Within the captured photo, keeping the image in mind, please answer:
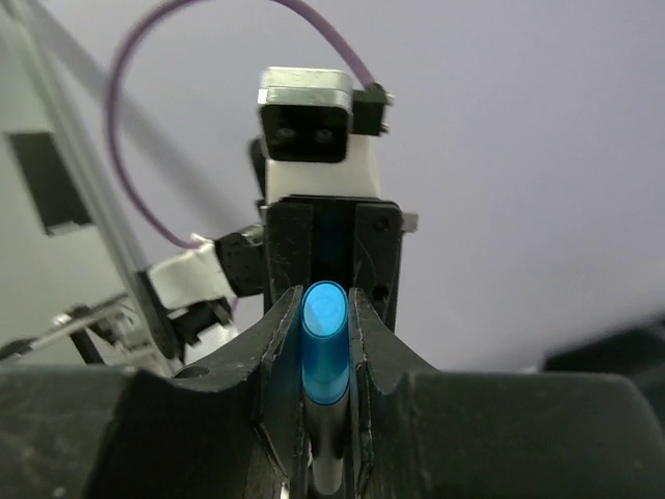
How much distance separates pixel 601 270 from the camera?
735 mm

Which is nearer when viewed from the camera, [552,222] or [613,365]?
[613,365]

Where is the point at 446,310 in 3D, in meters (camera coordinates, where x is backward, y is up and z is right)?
(-0.742, -0.116, 0.190)

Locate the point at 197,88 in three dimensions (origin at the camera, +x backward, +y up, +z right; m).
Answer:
(-0.668, 0.260, -0.237)

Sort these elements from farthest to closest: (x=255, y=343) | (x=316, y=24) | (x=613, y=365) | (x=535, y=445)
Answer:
(x=316, y=24) → (x=613, y=365) → (x=255, y=343) → (x=535, y=445)

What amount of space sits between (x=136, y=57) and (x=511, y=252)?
28.20 inches

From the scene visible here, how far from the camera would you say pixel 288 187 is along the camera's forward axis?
0.20m

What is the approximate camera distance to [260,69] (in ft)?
2.18

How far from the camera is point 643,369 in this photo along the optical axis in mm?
511

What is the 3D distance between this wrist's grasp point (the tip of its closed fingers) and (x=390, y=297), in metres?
0.05

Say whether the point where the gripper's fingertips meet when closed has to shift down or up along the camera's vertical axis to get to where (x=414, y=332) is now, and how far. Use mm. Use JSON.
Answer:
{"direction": "down", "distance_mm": 138}

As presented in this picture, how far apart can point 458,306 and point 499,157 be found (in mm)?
271

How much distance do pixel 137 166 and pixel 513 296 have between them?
27.58 inches

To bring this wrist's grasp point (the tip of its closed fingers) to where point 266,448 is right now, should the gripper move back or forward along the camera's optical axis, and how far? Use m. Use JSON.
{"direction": "back", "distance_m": 0.059}

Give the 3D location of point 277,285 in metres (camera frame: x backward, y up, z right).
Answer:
(-0.182, -0.017, -0.028)

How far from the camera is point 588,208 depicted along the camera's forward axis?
2.347 feet

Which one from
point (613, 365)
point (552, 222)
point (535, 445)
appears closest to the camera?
point (535, 445)

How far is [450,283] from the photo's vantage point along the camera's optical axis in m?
0.73

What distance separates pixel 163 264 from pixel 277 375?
1.309ft

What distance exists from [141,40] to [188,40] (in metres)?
0.08

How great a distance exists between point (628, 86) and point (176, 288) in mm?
773

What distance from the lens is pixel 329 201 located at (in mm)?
189

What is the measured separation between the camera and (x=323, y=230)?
7.41 inches

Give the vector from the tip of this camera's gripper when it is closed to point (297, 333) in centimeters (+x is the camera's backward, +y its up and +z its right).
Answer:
(2.8, -0.7, -0.7)

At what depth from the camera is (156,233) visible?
711 millimetres

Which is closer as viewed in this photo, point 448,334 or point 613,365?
point 613,365

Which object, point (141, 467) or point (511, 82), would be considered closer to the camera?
point (141, 467)
